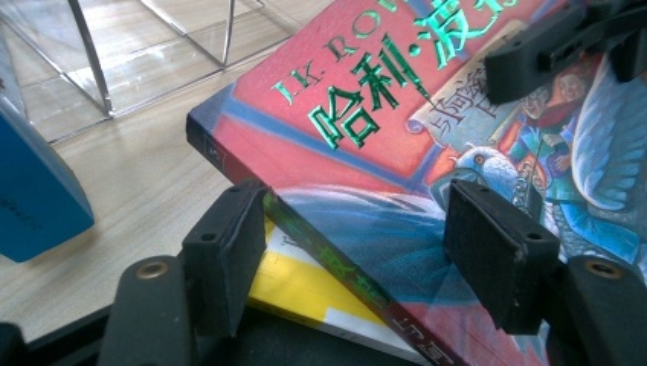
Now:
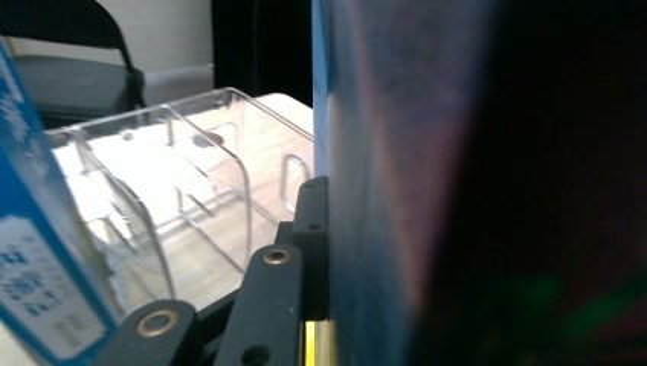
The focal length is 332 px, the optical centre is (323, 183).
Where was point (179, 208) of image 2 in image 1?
out of view
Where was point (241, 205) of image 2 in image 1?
out of view
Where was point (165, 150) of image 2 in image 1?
out of view
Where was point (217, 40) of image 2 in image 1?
out of view
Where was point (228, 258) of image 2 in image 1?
[197, 44]
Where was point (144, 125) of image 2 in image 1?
out of view
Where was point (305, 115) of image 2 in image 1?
out of view
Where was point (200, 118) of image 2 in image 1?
out of view
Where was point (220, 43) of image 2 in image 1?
out of view
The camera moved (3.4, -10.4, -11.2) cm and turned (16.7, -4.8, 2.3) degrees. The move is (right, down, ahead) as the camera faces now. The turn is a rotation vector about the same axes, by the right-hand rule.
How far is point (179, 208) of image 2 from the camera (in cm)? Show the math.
Same point in image 1: out of view, so can't triangulate
Depth by eye ≈ 40.6 cm
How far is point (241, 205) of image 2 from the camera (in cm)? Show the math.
Same point in image 1: out of view, so can't triangulate
Depth by eye ≈ 43.7 cm
